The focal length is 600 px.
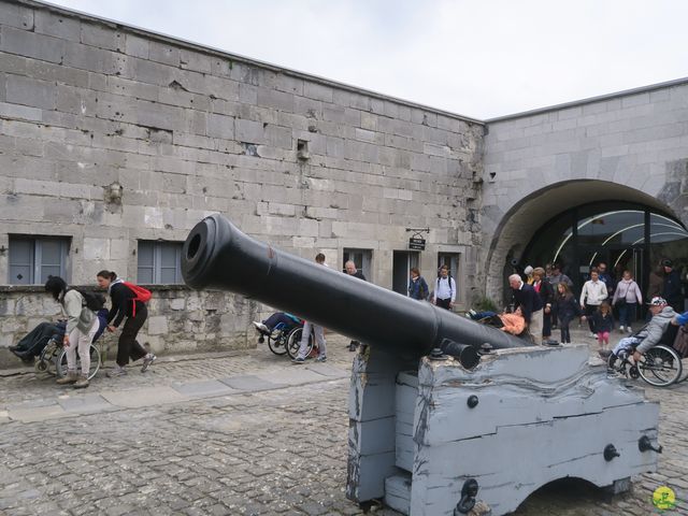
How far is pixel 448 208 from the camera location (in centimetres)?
1411

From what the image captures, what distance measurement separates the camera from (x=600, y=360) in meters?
3.93

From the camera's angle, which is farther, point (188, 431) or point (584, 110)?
point (584, 110)

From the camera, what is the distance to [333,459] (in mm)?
4605

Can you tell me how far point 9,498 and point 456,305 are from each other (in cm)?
1150

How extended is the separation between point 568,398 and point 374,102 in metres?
9.90

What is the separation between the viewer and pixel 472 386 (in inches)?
126

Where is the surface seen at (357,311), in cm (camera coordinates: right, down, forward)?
(7, 28, 315)

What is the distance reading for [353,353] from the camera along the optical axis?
10109 millimetres

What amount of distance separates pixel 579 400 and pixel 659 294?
11.2m

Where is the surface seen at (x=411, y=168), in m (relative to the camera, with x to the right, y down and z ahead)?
(1.49, -1.99, 13.31)

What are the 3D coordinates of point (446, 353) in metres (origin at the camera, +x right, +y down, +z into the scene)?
(0.57, 0.53, 3.33)

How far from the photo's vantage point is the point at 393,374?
370 cm

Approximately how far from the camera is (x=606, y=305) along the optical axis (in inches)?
384

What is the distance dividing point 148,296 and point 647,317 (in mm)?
11826

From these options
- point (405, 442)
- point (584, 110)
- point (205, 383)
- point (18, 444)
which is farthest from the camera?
point (584, 110)

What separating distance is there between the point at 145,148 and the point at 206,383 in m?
4.07

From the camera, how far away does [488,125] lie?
14.9m

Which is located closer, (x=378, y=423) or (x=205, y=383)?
(x=378, y=423)

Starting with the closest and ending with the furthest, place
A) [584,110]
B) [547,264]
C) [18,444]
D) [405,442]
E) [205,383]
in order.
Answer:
[405,442] < [18,444] < [205,383] < [584,110] < [547,264]

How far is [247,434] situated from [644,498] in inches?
124

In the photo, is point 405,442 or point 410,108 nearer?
point 405,442

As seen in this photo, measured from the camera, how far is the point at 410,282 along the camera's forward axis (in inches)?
504
